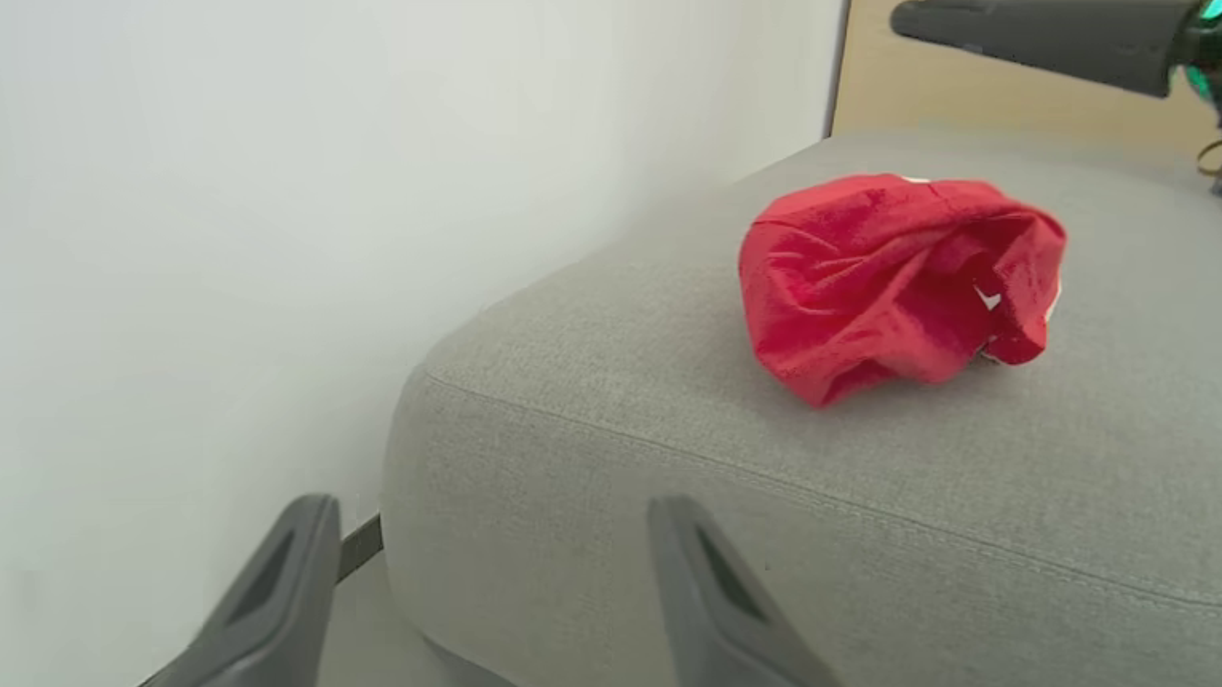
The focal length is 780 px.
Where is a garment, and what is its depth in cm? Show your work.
Position in the image: (892, 280)
Opposite edges: (883, 175), (928, 382)
Apparent size = √((928 − 883)² + (382 − 175)²) = 212 px
True size ≈ 10.8 cm
Depth = focal length × true size / apparent size = 780 × 10.8 / 212 = 39.7 cm
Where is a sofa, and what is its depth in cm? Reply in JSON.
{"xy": [925, 526], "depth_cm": 36.4}
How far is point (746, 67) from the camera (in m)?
1.336
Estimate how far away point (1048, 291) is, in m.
0.371
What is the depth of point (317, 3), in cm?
63.1
